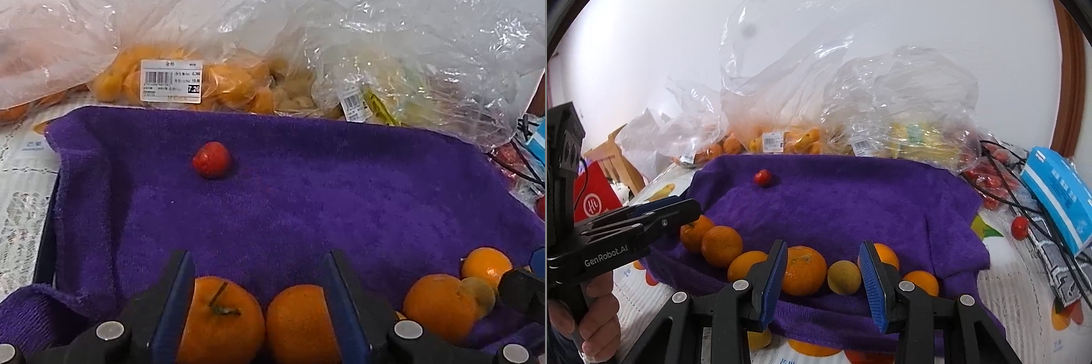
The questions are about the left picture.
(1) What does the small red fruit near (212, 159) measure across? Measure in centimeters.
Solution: The small red fruit near (212, 159): about 2.5 cm.
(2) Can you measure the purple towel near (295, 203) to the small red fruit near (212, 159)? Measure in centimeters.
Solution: Looks like 6.4 cm.
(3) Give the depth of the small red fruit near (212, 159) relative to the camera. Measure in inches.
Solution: Looks like 9.7 in.
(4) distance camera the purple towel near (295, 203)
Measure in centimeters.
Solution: It's about 25.1 cm away.
